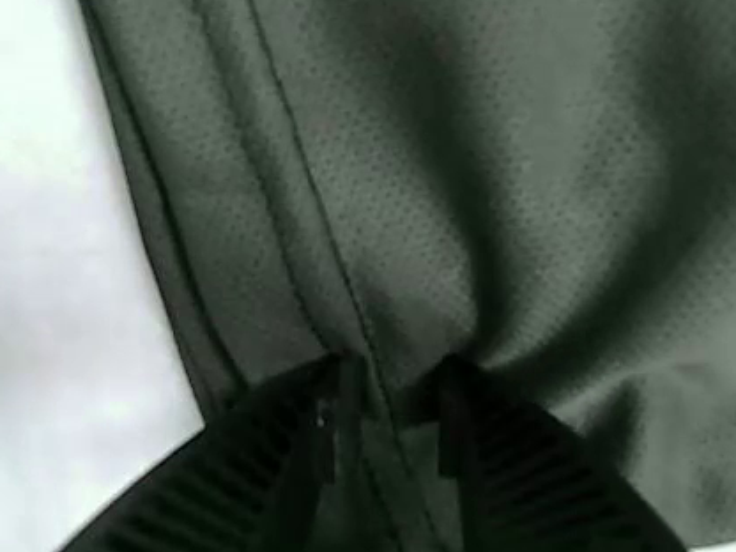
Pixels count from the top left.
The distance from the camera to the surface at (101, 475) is 5.3 in.
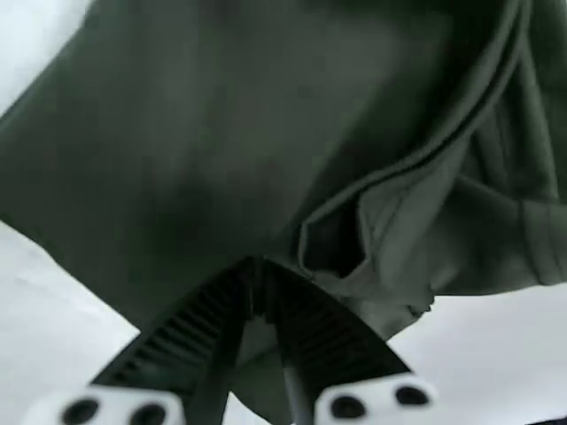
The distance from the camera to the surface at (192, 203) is 6.1 in.
